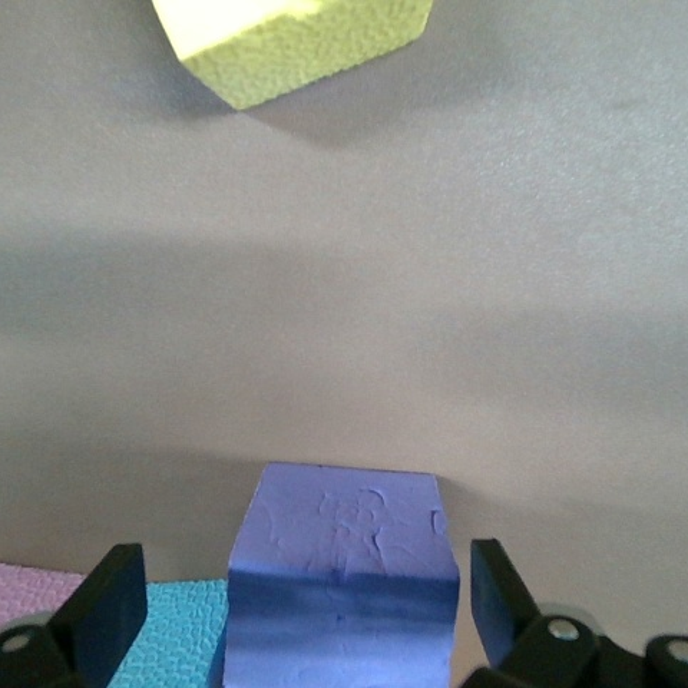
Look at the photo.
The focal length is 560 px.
lateral correction for the blue block at (344,576): right
three-part TCP move to the yellow block at (254,50) (centimeters; positive means left and up and forward): [1.0, 12.9, -2.6]
